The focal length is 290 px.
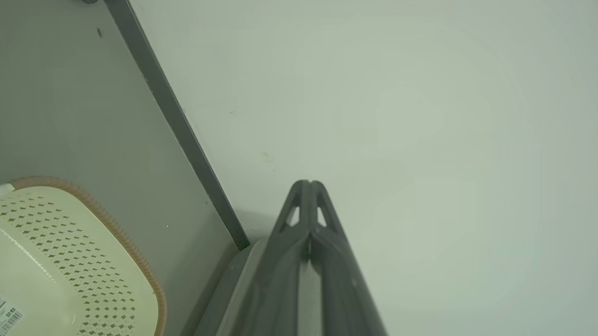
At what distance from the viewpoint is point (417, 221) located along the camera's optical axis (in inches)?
28.76

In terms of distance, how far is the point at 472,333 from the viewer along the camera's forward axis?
2.946ft

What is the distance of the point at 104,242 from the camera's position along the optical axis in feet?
1.273

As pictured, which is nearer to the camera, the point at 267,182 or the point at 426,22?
the point at 426,22

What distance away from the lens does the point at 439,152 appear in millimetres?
628

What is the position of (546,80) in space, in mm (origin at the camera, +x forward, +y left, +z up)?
(509, -455, 161)

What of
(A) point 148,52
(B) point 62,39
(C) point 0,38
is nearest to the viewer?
(C) point 0,38

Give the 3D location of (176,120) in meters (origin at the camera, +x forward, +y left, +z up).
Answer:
(0.699, 0.290, 0.113)

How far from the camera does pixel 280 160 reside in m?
0.709

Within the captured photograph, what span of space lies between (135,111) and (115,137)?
0.087 m

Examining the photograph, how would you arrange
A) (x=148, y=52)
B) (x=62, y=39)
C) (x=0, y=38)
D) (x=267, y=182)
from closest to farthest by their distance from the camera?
(x=0, y=38), (x=62, y=39), (x=148, y=52), (x=267, y=182)

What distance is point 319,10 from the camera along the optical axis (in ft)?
1.752

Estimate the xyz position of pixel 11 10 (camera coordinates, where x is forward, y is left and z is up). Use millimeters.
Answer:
(428, 435, 240)

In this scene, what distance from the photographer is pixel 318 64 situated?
581 millimetres

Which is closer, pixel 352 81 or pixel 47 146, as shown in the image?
pixel 47 146

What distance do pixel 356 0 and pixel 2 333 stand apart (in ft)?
2.383

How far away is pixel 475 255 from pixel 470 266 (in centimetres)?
4.6

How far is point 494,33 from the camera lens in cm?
50.1

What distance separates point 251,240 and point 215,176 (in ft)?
0.753

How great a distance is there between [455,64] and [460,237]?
1.447 ft

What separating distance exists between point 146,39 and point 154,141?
21.6 cm

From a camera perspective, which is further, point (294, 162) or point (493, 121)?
point (294, 162)

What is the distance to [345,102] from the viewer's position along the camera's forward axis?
24.06 inches
